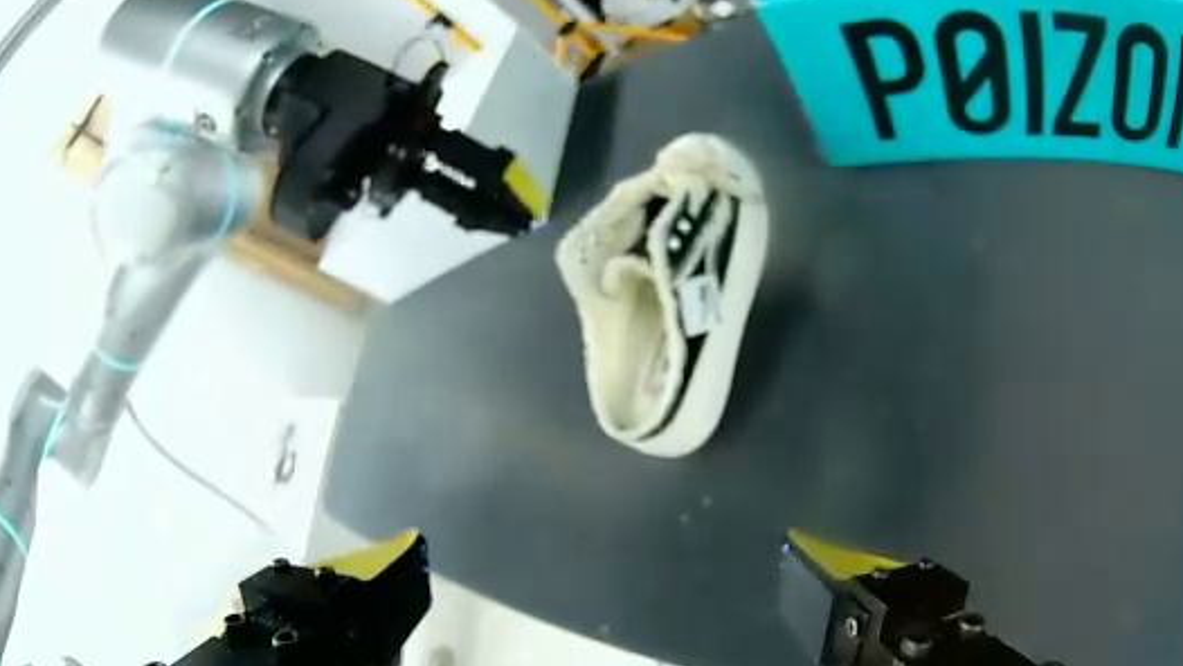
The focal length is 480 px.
Q: Measure the width of the shoe @ (662,264) from the image. (in cm) Leave out the unit.
A: 12.9
Q: Can you tell how far the shoe @ (662,264) is from the camera, in cm? Leave out the unit.
A: 27.4
Q: how far away is the shoe @ (662,264) from the teal box @ (887,66)
(in cm) Leave out the unit.
A: 20.0
